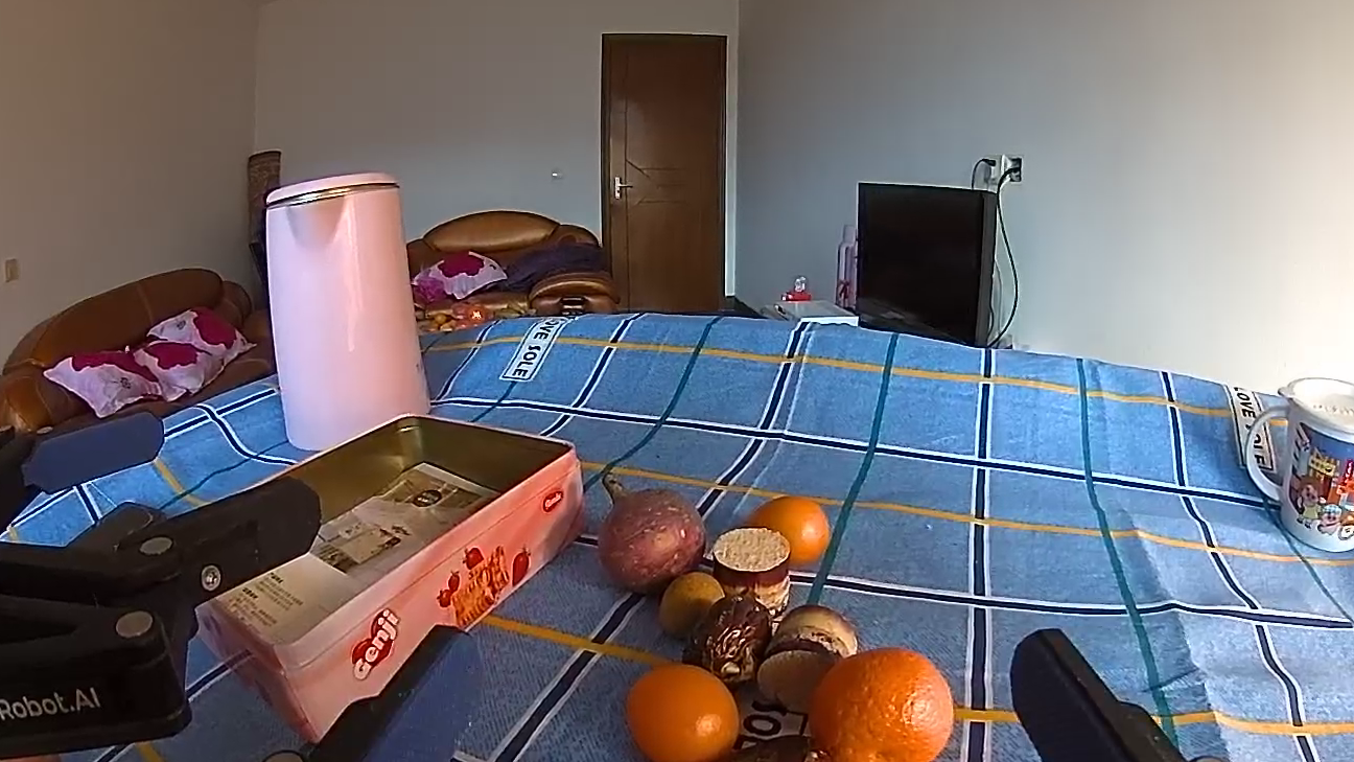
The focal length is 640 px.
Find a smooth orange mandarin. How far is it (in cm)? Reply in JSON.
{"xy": [682, 716], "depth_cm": 18.9}
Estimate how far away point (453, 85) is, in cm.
352.5
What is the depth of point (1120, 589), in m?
0.279
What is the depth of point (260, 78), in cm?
298.9
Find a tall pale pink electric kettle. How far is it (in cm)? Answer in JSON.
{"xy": [346, 314], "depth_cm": 42.0}
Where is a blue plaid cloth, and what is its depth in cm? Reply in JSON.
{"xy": [1051, 481], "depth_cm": 39.5}
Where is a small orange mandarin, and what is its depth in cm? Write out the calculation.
Position in the image: (792, 528)
Endpoints: (769, 500), (824, 552)
Apparent size = √((824 - 769)² + (552 - 500)²) = 76 px
Real size ≈ 3.7 cm
Distance from the camera = focal length · real size / apparent size = 640 · 3.7 / 76 = 31.2 cm
